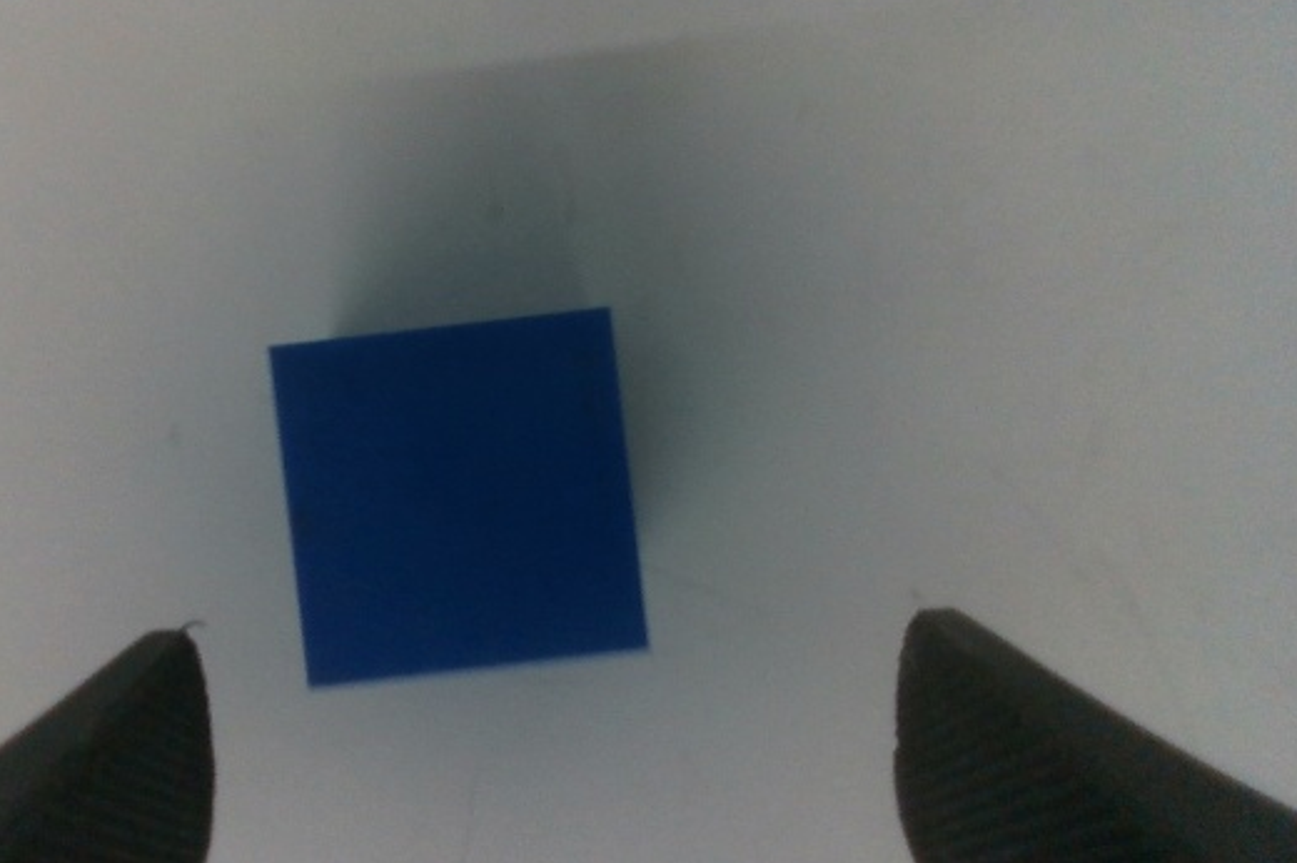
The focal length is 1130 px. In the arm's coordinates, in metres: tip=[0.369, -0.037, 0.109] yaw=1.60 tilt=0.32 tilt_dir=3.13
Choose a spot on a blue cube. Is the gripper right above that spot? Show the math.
Blue cube: at (455, 420)
Where the gripper would land: (547, 598)
Gap right in the picture ≈ -0.012 m
Gap up in the picture ≈ 0.026 m
Picture right, in the arm's axes = (cos(yaw), sin(yaw)) = (cos(1.60), sin(1.60)) = (-0.029, 1.000)
Picture up, in the arm's axes = (-sin(yaw), cos(yaw)) = (-1.000, -0.029)
Move = gap right × picture right + gap up × picture up = -0.012 × (-0.029, 1.000) + 0.026 × (-1.000, -0.029) = (-0.026, -0.013) m
Goal = tip + move = (0.369, -0.037) + (-0.026, -0.013) = (0.343, -0.050) m
Distance to move = √((-0.026)² + (-0.013)²) = 0.029 m
Lined up (within 0.02 m)? 0.029 ≥ 0.02, so no
